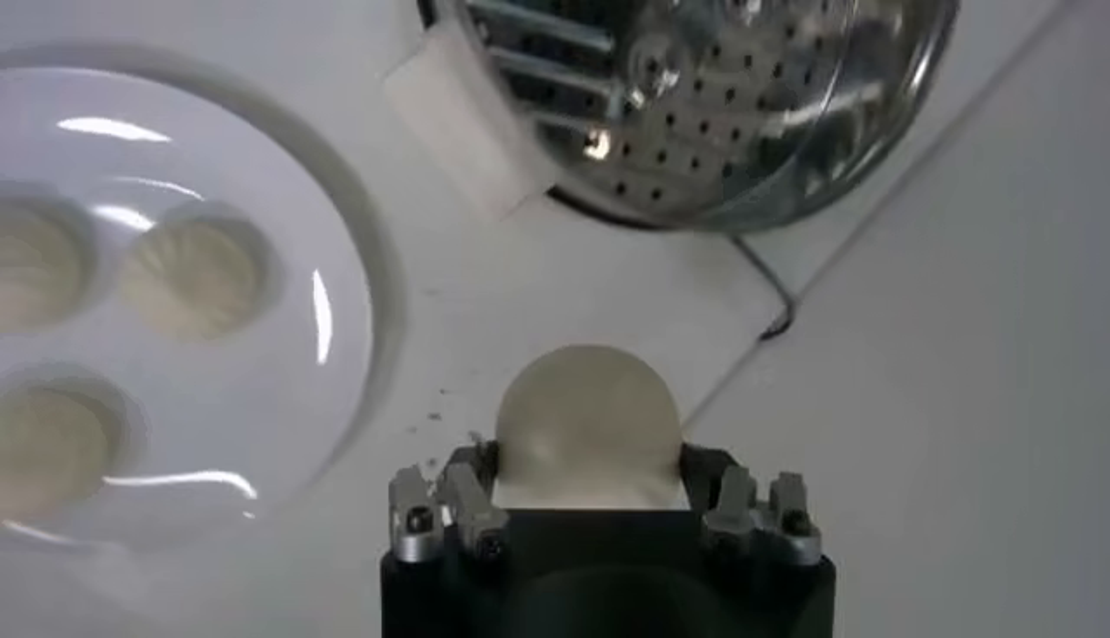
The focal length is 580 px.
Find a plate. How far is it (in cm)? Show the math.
Position in the image: (129, 158)
Edges: (186, 94), (186, 540)
Apparent size = 540 - 94 = 446 px
Physical size: about 31.0 cm
Depth = focal length * physical size / apparent size = 580 * 31.0 / 446 = 40.3 cm
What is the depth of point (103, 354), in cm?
38.6
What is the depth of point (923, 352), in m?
0.666
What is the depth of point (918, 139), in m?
0.616
